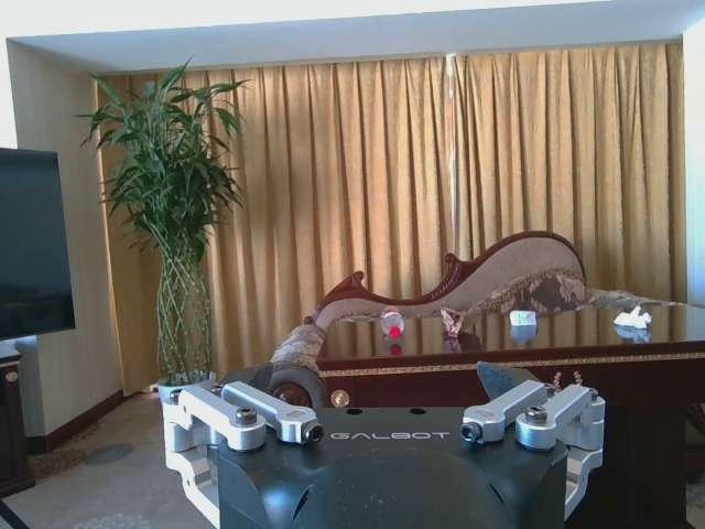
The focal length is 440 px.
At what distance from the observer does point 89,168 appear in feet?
9.84

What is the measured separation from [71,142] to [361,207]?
6.467ft

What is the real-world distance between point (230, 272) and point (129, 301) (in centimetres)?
77.7

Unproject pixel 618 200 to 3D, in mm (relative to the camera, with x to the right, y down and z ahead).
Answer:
(1914, -504, 3125)

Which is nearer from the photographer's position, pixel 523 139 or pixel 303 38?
pixel 303 38

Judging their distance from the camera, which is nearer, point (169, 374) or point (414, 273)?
point (169, 374)

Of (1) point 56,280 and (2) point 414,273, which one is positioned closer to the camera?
(1) point 56,280

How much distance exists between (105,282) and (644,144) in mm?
4021

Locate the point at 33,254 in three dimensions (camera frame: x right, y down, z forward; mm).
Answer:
(-1621, -79, 2179)

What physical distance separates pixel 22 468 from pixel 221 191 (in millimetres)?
1811

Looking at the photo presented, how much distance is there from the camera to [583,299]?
7.599ft

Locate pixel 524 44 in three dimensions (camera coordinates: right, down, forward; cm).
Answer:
(114.8, -151.4, 290.4)

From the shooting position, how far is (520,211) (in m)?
3.16

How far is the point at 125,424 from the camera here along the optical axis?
274.8 centimetres

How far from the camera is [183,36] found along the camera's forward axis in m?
2.46

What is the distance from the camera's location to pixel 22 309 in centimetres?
213.4

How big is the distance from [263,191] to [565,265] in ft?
6.75

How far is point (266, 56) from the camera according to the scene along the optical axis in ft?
9.40

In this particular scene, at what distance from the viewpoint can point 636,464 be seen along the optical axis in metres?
1.46

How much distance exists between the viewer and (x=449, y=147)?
3.11 metres

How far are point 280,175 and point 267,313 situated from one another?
3.312 ft

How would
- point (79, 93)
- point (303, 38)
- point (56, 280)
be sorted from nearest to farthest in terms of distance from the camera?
1. point (56, 280)
2. point (303, 38)
3. point (79, 93)

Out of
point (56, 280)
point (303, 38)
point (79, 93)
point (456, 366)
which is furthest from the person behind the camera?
point (79, 93)
